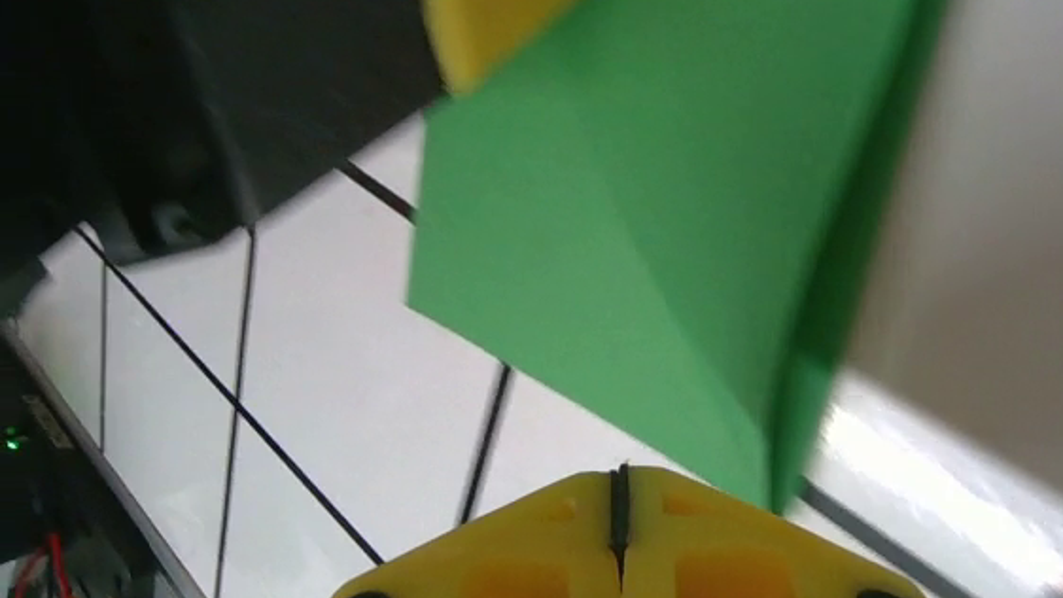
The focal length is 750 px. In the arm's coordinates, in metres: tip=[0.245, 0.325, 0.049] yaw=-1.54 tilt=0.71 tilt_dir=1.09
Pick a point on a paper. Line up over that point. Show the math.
Paper: pixel (662, 192)
Going straight down, the gripper lands at: (760, 417)
Gap right in the image ≈ -0.018 m
Gap up in the image ≈ 0.038 m
Image right, in the arm's axes = (cos(yaw), sin(yaw)) = (cos(-1.54), sin(-1.54)) = (0.031, -1.000)
Image up, in the arm's axes = (-sin(yaw), cos(yaw)) = (1.000, 0.031)
Move = gap right · image right + gap up · image up = -0.018 · (0.031, -1.000) + 0.038 · (1.000, 0.031) = (0.037, 0.019) m
New position = tip + move = (0.245, 0.325) + (0.037, 0.019) = (0.282, 0.344) m
Length of the move = √(0.037² + 0.019²) = 0.042 m
Lined up before moving (within 0.02 m)? 0.042 ≥ 0.02, so no
